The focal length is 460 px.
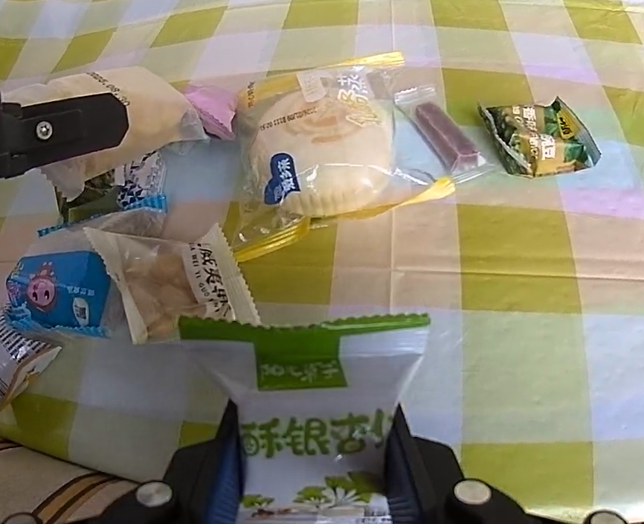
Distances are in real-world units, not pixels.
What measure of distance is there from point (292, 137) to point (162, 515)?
0.159 m

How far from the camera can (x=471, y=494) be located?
0.240ft

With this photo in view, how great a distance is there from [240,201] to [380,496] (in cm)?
16.8

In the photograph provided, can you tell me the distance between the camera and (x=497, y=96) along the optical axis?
25.1cm

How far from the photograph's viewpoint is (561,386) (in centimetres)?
16.4

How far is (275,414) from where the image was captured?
0.099 metres

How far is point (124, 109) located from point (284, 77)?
0.103m

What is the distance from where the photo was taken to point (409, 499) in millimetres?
80

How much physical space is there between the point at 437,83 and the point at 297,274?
0.152 metres

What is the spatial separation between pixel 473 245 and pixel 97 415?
18.9cm

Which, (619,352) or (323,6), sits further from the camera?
(323,6)

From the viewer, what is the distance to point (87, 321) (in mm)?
163

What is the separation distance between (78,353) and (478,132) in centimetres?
23.9

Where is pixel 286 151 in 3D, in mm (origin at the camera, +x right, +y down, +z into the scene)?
(-15, -47, 191)

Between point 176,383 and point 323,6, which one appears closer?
point 176,383

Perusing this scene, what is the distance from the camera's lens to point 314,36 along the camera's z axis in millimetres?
303

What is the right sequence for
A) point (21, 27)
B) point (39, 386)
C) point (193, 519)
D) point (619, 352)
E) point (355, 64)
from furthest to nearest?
point (21, 27) > point (355, 64) > point (39, 386) > point (619, 352) > point (193, 519)

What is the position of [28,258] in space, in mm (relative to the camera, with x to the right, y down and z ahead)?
(-134, -4, 179)

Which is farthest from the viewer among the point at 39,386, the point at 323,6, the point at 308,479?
the point at 323,6

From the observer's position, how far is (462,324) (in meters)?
0.183

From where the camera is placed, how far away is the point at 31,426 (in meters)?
0.183

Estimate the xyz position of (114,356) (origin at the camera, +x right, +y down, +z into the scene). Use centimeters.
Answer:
(-9.7, 4.3, 19.6)
